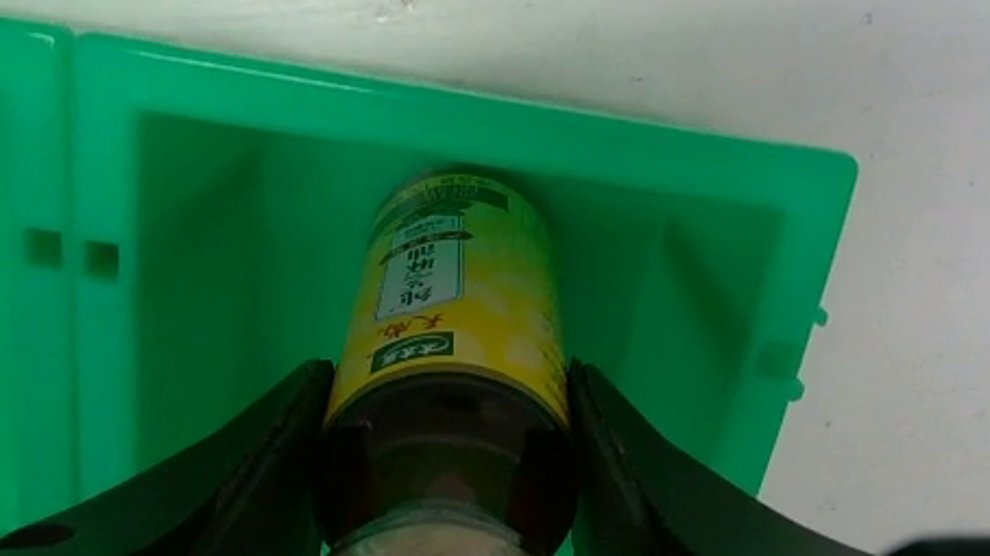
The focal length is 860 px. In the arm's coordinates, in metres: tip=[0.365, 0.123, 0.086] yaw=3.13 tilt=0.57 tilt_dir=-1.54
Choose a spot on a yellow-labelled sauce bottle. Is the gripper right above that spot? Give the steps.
Yellow-labelled sauce bottle: at (448, 406)
Going straight down, the gripper lands at: (473, 268)
Offset right in the picture ≈ 0.002 m
Offset up in the picture ≈ 0.013 m, ignoring height (the point only appears below the landing spot because of the viewpoint)
Picture right, in the arm's axes = (cos(yaw), sin(yaw)) = (cos(3.13), sin(3.13)) = (-1.000, 0.012)
Picture up, in the arm's axes = (-sin(yaw), cos(yaw)) = (-0.012, -1.000)
Move = offset right × picture right + offset up × picture up = 0.002 × (-1.000, 0.012) + 0.013 × (-0.012, -1.000) = (-0.002, -0.013) m
New position = tip + move = (0.365, 0.123) + (-0.002, -0.013) = (0.363, 0.110) m
Distance to move = √((-0.002)² + (-0.013)²) = 0.013 m
Lined up (within 0.02 m)? 0.013 < 0.02, so yes
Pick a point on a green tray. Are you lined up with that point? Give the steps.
Green tray: at (68, 243)
Going straight down, the gripper lands at: (473, 268)
Offset right in the picture ≈ -0.060 m
Offset up in the picture ≈ 0.027 m
Picture right, in the arm's axes = (cos(yaw), sin(yaw)) = (cos(3.13), sin(3.13)) = (-1.000, 0.012)
Picture up, in the arm's axes = (-sin(yaw), cos(yaw)) = (-0.012, -1.000)
Move = offset right × picture right + offset up × picture up = -0.060 × (-1.000, 0.012) + 0.027 × (-0.012, -1.000) = (0.060, -0.028) m
New position = tip + move = (0.365, 0.123) + (0.060, -0.028) = (0.425, 0.095) m
Distance to move = √(0.060² + (-0.028)²) = 0.066 m
Lined up (within 0.02 m)? 0.066 ≥ 0.02, so no
